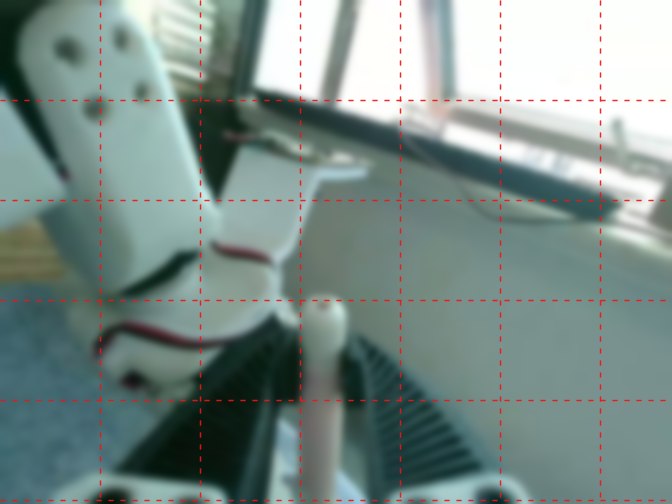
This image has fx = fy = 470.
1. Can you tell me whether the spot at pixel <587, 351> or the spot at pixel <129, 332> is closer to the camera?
spot at pixel <129, 332>
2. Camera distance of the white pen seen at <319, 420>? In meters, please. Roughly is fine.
0.12
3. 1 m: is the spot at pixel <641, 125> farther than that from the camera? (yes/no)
no
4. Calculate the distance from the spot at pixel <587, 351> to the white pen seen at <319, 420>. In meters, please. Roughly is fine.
0.36
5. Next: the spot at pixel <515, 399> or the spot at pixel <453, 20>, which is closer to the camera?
spot at pixel <515, 399>
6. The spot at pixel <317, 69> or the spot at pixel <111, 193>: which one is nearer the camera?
spot at pixel <111, 193>
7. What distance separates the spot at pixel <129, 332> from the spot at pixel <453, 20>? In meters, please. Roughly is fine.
0.97
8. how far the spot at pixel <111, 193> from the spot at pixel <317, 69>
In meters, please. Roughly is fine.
0.79
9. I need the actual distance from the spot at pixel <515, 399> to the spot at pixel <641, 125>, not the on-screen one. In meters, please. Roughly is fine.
0.56
